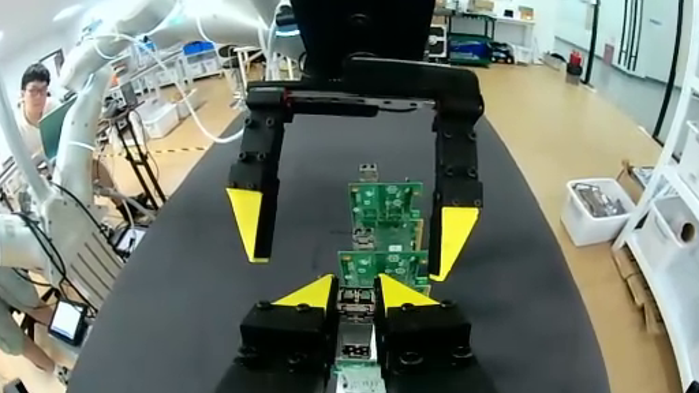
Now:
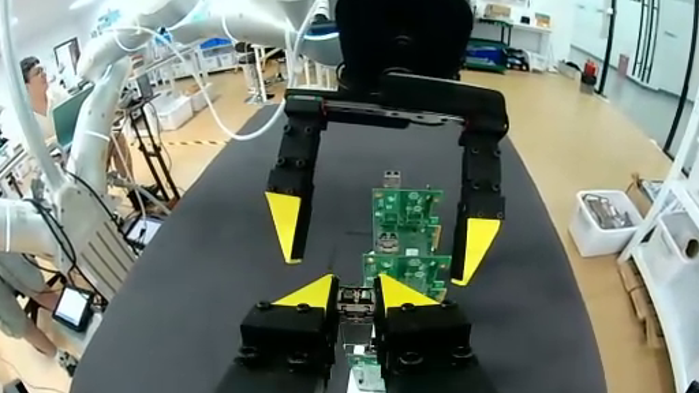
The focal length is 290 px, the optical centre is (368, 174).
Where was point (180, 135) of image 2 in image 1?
[167, 143]
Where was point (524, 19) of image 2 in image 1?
[508, 13]
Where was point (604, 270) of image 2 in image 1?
[598, 259]
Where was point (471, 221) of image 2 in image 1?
[446, 210]
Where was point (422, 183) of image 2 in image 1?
[401, 176]
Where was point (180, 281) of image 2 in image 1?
[166, 289]
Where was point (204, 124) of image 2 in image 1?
[189, 131]
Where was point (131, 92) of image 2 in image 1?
[117, 101]
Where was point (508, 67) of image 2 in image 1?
[493, 61]
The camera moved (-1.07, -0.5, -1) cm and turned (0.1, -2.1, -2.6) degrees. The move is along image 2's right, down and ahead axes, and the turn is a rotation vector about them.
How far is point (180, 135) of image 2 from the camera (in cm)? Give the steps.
Same point in image 1: (167, 143)
Lens distortion: too large to triangulate
Depth by eye ≈ 248.3 cm
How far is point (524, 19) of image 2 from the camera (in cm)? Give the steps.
Same point in image 1: (508, 13)
Lens distortion: too large to triangulate
Depth by eye ≈ 346.0 cm
